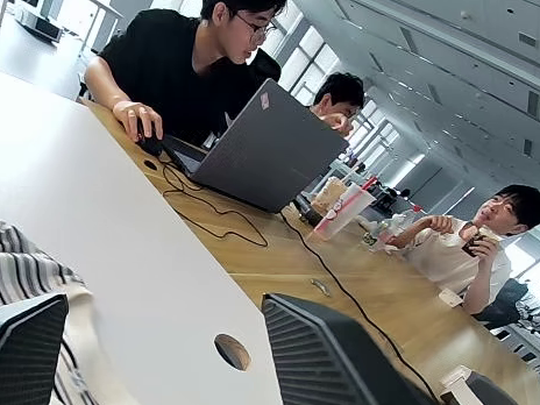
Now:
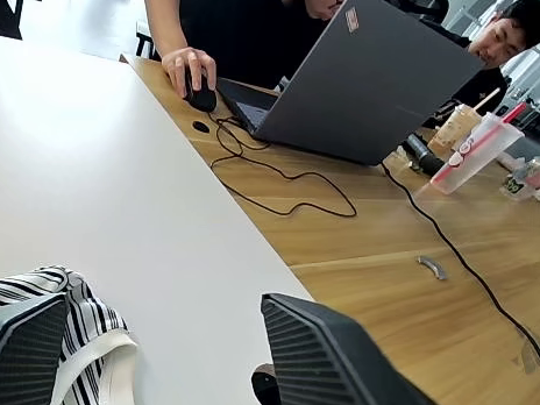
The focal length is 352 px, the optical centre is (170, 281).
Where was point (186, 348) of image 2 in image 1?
[166, 318]
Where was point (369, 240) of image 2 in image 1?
[278, 263]
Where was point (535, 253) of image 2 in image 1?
[388, 287]
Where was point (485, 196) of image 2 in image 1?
[352, 245]
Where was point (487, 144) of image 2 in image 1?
[352, 204]
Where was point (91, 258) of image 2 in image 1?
[86, 247]
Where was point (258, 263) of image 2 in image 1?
[207, 268]
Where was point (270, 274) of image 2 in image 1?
[216, 276]
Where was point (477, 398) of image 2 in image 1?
hidden
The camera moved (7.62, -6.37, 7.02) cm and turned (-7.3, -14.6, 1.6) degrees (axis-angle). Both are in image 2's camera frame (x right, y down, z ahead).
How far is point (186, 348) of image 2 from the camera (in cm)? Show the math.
Same point in image 1: (166, 318)
Lens distortion: small
Corrected for the turn = (166, 318) rotated by (7.3, 14.6, -1.6) degrees = (258, 272)
Disparity in y = 272 - 348 = -76 px
Pixels from centre = 272 - 281 = -9 px
Depth = (focal length * move down - pixels from centre * move ahead) / disparity = (352 * (-6.37) - (-9) * 7.02) / (-76) = (-2242.24 - (-63.18)) / (-76) = -2179.06 / (-76) = 28.7 cm
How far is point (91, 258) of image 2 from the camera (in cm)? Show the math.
Same point in image 1: (86, 247)
Lens distortion: small
Corrected for the turn = (86, 247) rotated by (7.3, 14.6, -1.6) degrees = (175, 203)
Disparity in x = 175 - 91 = 84 px
Pixels from centre = 175 - 170 = 5 px
Depth = (focal length * move right - pixels from centre * move ahead) / disparity = (352 * 7.62 - 5 * 7.02) / 84 = (2682.24 - 35.1) / 84 = 2647.14 / 84 = 31.5 cm
